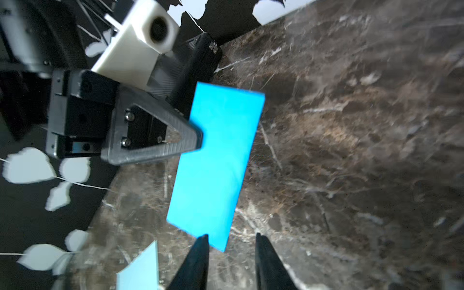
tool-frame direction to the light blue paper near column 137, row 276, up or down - down
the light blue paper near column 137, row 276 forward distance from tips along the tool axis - 99 millimeters
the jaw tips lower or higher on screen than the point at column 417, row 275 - higher
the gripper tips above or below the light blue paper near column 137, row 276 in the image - above
